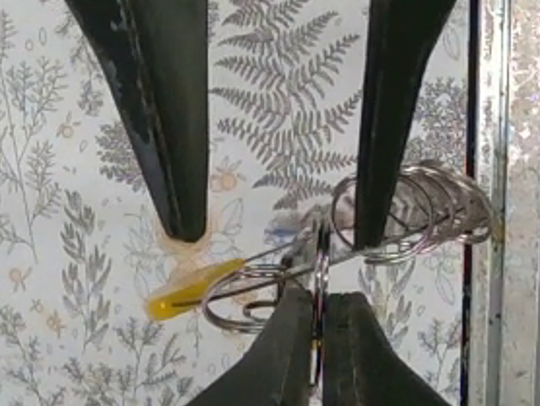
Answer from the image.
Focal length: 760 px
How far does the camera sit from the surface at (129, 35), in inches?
Depth: 4.3 in.
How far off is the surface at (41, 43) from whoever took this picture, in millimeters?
The depth is 509 mm.
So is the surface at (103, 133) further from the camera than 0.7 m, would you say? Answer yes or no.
no
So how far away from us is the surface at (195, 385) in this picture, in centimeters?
51.1 cm, roughly.
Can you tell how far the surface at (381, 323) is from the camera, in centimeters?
It's roughly 47.6 cm from the lens.
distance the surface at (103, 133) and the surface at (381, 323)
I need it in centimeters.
I get 21.9 cm.
